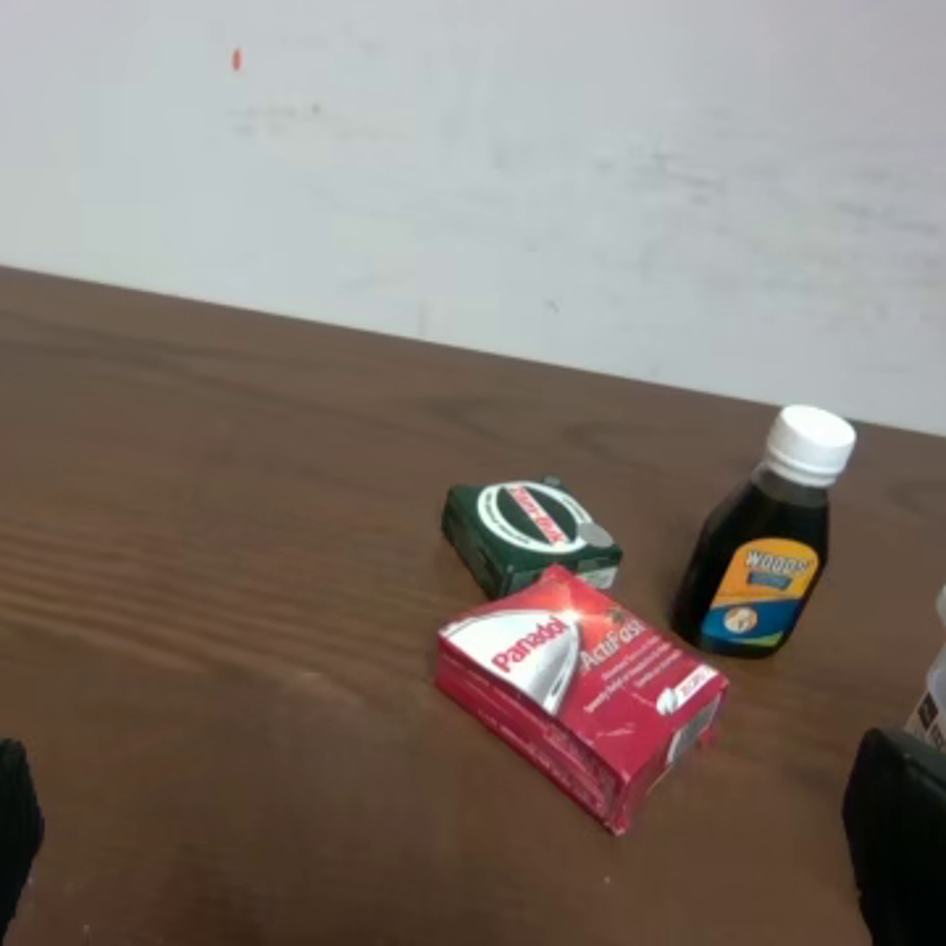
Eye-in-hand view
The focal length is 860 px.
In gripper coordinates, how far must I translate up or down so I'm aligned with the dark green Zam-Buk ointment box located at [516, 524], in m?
down: 0.119
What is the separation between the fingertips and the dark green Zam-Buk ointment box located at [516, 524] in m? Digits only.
0.298
